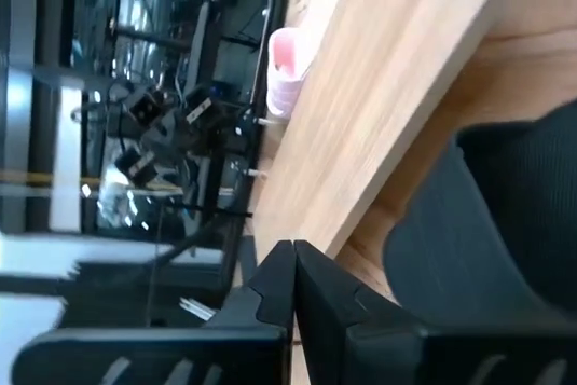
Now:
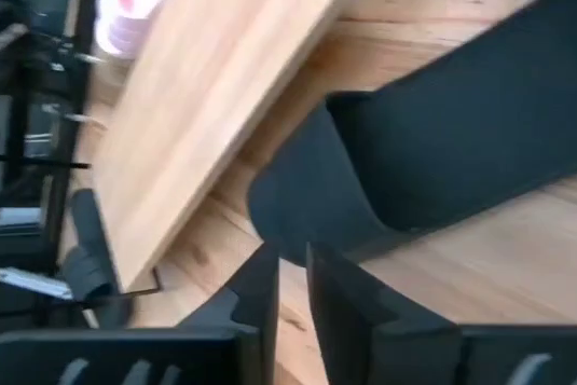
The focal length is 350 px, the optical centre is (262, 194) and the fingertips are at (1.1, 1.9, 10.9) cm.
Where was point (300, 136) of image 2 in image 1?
[432, 178]
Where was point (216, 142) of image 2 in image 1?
[354, 187]
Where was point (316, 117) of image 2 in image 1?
[448, 154]
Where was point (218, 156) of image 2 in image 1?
[356, 201]
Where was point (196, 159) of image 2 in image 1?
[336, 204]
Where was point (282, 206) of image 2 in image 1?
[417, 257]
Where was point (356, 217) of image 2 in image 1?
[493, 270]
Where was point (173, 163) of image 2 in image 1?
[316, 209]
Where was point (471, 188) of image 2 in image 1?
out of view
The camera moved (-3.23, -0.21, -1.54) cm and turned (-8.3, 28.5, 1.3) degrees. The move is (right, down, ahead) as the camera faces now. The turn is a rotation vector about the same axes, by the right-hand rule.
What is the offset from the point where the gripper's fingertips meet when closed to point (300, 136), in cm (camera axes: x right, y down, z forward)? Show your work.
Same point in image 1: (432, 178)
Lens distortion: small
With the camera's turn undone = (432, 178) rotated by (8.3, -28.5, -1.3) degrees = (246, 128)
Shift in x = 246 - 300 = -54 px
Pixels from centre = 246 - 262 = -16 px
Depth = (focal length · move right - pixels from centre · move ahead) / shift = (350 · (-3.23) - (-16) · (-1.54)) / (-54) = (-1130.5 - 24.64) / (-54) = -1155.14 / (-54) = 21.4 cm
Right of the camera = (x - centre x) · depth / focal length = (300 - 262) · 21.4 / 350 = 2.3 cm
Down from the camera = (y - centre y) · depth / focal length = (136 - 194) · 21.4 / 350 = -3.5 cm
Offset = (right, down, depth) - fingertips = (2.3, -3.5, 21.4) - (1.1, 1.9, 10.9) = (1.2, -5.4, 10.5) cm
Between the fingers? no
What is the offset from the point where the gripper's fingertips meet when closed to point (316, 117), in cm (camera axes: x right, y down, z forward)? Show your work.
Same point in image 1: (448, 154)
Lens distortion: small
With the camera's turn undone = (448, 154) rotated by (8.3, -28.5, -1.3) degrees = (259, 106)
Shift in x = 259 - 316 = -57 px
Pixels from centre = 259 - 262 = -3 px
Depth = (focal length · move right - pixels from centre · move ahead) / shift = (350 · (-3.23) - (-3) · (-1.54)) / (-57) = (-1130.5 - 4.62) / (-57) = -1135.12 / (-57) = 19.9 cm
Right of the camera = (x - centre x) · depth / focal length = (316 - 262) · 19.9 / 350 = 3.1 cm
Down from the camera = (y - centre y) · depth / focal length = (117 - 194) · 19.9 / 350 = -4.4 cm
Offset = (right, down, depth) - fingertips = (3.1, -4.4, 19.9) - (1.1, 1.9, 10.9) = (2.0, -6.3, 9.0) cm
Between the fingers? no
